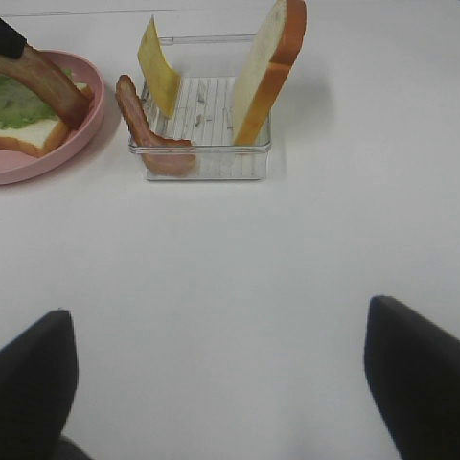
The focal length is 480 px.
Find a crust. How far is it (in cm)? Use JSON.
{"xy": [291, 40], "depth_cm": 40.6}
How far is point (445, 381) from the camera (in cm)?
8.4
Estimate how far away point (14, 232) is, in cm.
45.2
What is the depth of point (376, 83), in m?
0.556
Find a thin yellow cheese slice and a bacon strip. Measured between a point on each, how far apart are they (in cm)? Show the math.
Thin yellow cheese slice: pixel (161, 77), depth ≈ 53.8 cm
Bacon strip: pixel (34, 69), depth ≈ 47.5 cm
Gap across the image ≈ 11.9 cm
Depth gap = 53.8 - 47.5 = 6.3 cm
Straight-line distance = sqrt(gap across the image^2 + depth gap^2) = sqrt(11.9^2 + 6.3^2) = 13.5 cm
